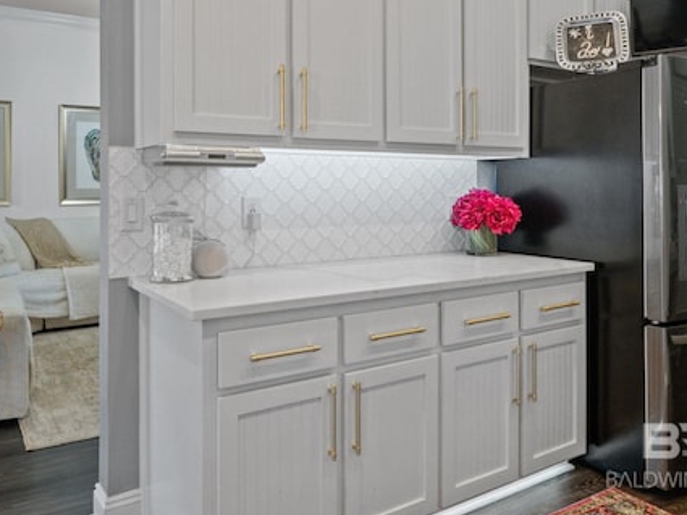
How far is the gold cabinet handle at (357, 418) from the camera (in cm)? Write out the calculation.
Edges: (357, 381), (356, 454)
Real size ~ 24.3 cm
Apparent size = sqrt((357 - 356)**2 + (454 - 381)**2) = 73 px
Focal length ~ 570 px
Distance = focal length * real size / apparent size = 570 * 24.3 / 73 = 189.7 cm
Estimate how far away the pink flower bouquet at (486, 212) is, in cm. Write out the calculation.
Edges: (451, 206), (522, 217)
Real size ~ 35.1 cm
Apparent size = sqrt((522 - 451)**2 + (217 - 206)**2) = 72 px
Distance = focal length * real size / apparent size = 570 * 35.1 / 72 = 277.9 cm
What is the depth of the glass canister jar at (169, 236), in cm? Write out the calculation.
Edges: (172, 200), (172, 282)
Real size ~ 30.3 cm
Apparent size = 282 - 200 = 82 px
Distance = focal length * real size / apparent size = 570 * 30.3 / 82 = 210.6 cm
